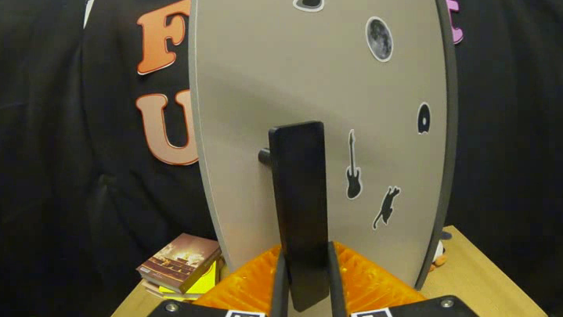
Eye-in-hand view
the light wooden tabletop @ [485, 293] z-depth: 44.8 cm
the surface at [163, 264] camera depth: 61.0 cm
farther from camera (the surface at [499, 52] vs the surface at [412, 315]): The surface at [499, 52]
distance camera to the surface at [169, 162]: 85.2 cm
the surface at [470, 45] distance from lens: 70.3 cm
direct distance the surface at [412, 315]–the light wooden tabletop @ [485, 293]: 74.2 cm
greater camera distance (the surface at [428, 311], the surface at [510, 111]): The surface at [510, 111]
